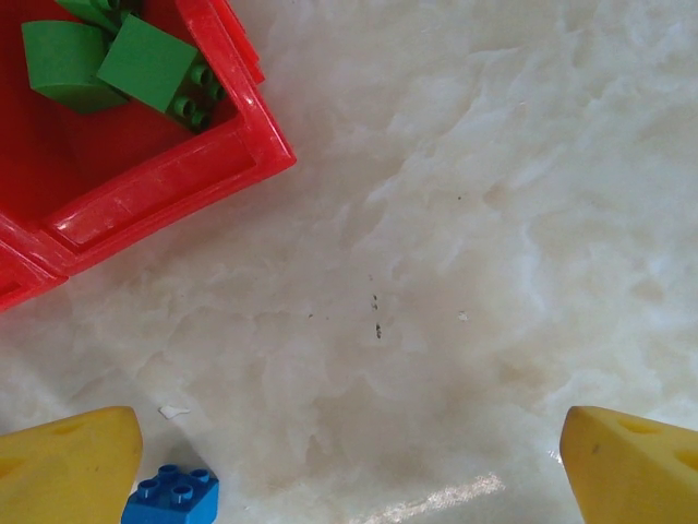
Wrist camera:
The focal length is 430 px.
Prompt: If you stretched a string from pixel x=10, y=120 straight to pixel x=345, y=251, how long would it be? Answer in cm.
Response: Just about 16 centimeters.

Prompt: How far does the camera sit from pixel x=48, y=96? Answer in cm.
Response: I'd say 20 centimeters.

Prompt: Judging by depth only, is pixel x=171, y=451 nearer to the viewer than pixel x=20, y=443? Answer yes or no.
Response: no

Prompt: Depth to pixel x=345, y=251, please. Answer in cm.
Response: 21 centimeters.

